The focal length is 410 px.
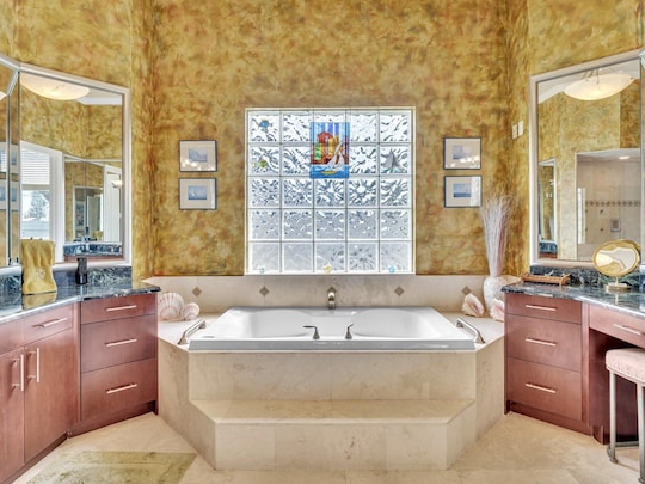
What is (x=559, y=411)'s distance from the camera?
2.37 m

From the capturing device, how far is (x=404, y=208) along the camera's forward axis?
134 inches

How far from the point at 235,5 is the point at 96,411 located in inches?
122

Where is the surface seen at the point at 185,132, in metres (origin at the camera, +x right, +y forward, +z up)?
(-1.13, 3.35, 0.91)

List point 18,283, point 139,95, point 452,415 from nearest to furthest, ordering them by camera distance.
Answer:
point 452,415, point 18,283, point 139,95

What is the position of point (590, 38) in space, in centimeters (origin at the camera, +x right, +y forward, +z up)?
(180, 263, 136)

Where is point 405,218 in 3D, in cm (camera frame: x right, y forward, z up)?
(71, 341, 21)

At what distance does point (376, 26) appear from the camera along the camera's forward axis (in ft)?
10.6

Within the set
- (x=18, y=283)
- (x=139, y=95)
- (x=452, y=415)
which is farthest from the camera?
(x=139, y=95)

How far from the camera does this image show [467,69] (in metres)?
3.24

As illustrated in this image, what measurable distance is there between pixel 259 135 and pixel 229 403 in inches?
83.1

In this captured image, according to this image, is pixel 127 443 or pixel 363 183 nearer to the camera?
pixel 127 443

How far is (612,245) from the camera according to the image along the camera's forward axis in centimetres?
252

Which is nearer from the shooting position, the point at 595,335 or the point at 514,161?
the point at 595,335

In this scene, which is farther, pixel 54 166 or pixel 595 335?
pixel 54 166

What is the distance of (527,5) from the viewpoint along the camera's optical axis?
2.89 m

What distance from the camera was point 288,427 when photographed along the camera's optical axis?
207cm

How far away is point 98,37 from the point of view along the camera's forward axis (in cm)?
288

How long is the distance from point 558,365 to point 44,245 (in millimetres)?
3195

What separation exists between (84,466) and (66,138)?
2069 millimetres

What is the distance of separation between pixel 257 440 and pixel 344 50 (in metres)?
2.86

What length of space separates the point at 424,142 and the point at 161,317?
2.46 m

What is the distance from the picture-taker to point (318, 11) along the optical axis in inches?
128
